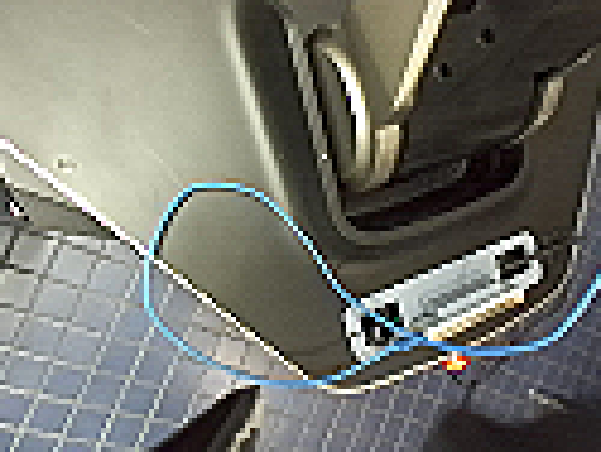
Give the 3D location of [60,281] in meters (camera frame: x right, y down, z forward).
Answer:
(-0.322, 0.074, 0.584)

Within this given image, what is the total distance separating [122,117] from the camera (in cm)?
31.4

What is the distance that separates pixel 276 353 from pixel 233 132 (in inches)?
7.01

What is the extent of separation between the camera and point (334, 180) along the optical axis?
1.078 feet

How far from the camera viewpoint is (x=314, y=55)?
0.309m

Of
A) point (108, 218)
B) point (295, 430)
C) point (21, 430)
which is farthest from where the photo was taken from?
point (295, 430)

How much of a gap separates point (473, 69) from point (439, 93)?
26mm

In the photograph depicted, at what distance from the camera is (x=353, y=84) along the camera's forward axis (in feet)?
0.914

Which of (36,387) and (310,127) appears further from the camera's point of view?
(36,387)

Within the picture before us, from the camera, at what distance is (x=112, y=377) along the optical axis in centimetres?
61.9

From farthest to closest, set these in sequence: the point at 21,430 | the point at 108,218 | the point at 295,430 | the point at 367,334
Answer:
the point at 295,430 > the point at 21,430 > the point at 367,334 > the point at 108,218

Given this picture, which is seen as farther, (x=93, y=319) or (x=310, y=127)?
(x=93, y=319)

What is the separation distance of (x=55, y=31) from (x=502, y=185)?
0.375 metres

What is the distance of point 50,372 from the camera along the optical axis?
0.591 meters

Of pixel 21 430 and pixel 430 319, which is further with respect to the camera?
pixel 21 430

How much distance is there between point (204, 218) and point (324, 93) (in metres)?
0.128

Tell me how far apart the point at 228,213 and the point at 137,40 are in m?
0.141

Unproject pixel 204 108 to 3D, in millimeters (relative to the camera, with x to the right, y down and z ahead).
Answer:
(-73, -89, 331)

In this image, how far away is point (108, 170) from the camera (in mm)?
310

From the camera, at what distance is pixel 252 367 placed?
68.7 cm

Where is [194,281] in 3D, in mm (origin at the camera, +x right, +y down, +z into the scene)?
(-79, 41, 324)

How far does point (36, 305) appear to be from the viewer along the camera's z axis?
0.577 metres

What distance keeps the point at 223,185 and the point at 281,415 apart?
0.519m
